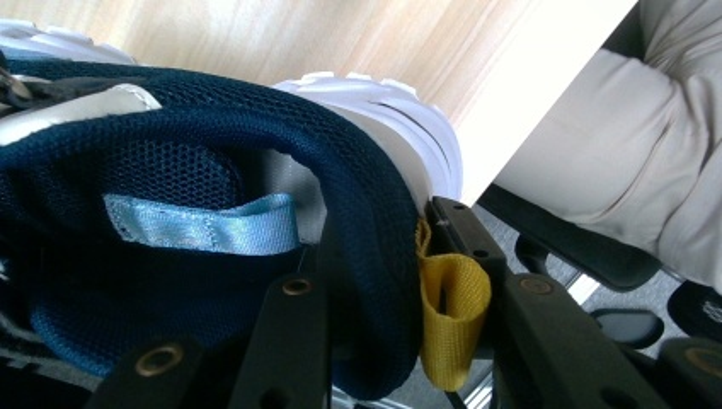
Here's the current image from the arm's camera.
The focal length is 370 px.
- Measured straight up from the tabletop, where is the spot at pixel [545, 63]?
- 0 mm.
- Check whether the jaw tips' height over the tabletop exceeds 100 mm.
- Yes.
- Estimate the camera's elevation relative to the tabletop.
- 272 mm.
